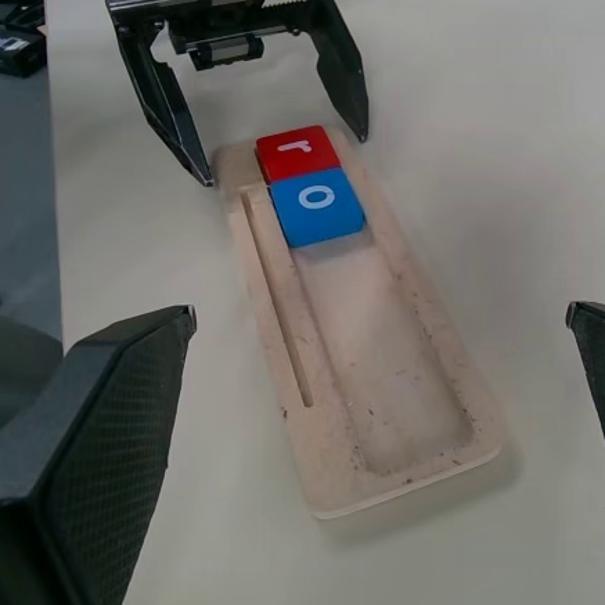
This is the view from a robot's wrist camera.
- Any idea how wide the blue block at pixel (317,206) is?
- 3 cm
